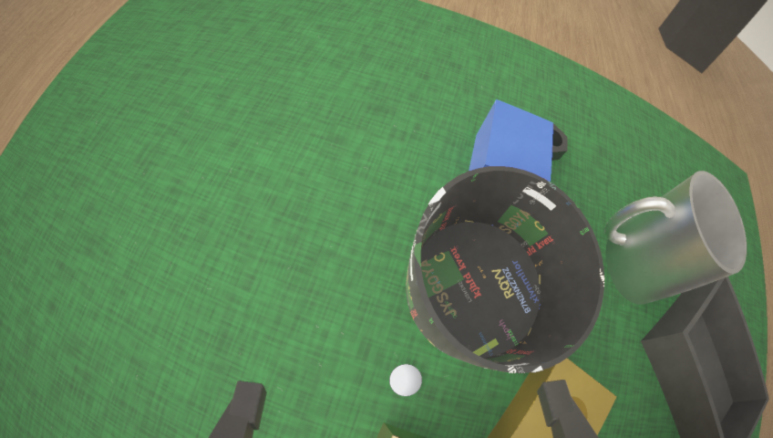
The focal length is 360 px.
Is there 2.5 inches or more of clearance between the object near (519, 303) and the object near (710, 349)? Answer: yes
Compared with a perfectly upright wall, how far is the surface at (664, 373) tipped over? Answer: roughly 0 deg
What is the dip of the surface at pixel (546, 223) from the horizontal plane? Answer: roughly 84 deg
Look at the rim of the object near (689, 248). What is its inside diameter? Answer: roughly 3.1 inches
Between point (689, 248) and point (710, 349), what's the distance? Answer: roughly 7.6 inches
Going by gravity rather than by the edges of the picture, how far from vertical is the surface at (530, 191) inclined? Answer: roughly 5 deg
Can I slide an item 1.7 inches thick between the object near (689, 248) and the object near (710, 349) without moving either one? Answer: no
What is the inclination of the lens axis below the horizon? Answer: roughly 66 deg
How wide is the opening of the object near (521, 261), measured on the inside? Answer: roughly 4.7 inches
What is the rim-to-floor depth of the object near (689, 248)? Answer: roughly 4.1 inches
